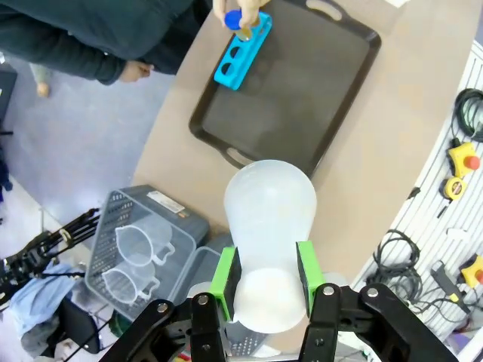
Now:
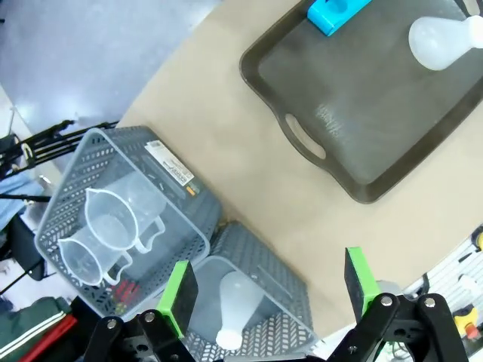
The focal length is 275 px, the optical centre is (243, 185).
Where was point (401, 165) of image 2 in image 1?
[318, 153]
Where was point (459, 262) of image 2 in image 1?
[438, 218]
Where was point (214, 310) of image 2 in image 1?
hidden
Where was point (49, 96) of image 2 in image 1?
[71, 191]
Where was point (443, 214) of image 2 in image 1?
[376, 177]
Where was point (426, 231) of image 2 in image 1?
[368, 195]
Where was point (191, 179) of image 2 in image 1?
[182, 209]
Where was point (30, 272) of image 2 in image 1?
[86, 346]
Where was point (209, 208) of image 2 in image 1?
[197, 224]
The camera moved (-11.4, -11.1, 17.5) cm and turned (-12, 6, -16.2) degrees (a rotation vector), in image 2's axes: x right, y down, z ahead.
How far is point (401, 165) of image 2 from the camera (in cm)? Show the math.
Same point in image 1: (318, 153)
Lens distortion: too large to triangulate
Estimated depth ≈ 36.8 cm
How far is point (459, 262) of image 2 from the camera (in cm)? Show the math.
Same point in image 1: (438, 218)
Lens distortion: too large to triangulate
Estimated depth ≈ 55.4 cm
